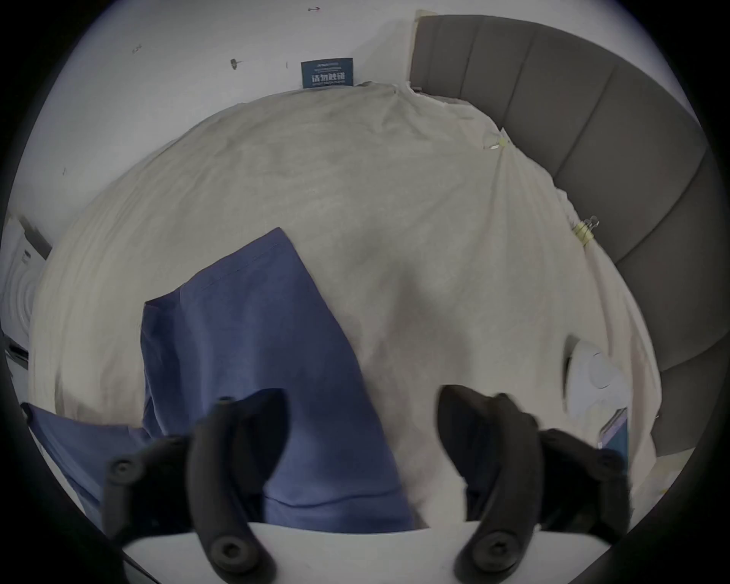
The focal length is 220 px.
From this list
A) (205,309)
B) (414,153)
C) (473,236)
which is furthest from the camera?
(414,153)

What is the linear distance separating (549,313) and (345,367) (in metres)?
0.166

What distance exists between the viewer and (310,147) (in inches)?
9.37

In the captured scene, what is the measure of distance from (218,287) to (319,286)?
0.282ft

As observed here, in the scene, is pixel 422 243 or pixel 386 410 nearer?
pixel 386 410

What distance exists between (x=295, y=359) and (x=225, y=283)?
8.8 cm

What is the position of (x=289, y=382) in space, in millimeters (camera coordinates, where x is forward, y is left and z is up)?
(120, 46, -55)

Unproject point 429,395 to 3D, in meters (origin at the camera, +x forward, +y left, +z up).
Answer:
(0.117, -0.039, -0.062)

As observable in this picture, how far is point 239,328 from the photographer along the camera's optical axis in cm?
13.5

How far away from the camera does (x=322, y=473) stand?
0.096 meters

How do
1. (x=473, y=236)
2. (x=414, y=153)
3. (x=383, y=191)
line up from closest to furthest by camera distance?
(x=473, y=236)
(x=383, y=191)
(x=414, y=153)

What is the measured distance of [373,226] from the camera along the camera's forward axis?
0.171 meters

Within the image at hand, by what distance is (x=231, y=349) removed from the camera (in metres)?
0.129

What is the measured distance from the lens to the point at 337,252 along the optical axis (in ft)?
0.527

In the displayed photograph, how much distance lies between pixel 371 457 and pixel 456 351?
84mm

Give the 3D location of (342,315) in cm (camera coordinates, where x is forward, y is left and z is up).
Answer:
(13.9, 1.5, -1.5)

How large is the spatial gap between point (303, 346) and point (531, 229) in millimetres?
229

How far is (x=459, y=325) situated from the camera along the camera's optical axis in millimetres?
134

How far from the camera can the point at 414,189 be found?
0.631 ft

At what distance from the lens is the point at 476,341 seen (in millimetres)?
129

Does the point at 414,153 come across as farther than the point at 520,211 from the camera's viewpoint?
Yes

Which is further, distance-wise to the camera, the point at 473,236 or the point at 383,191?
the point at 383,191

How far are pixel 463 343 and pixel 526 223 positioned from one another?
14.9 centimetres
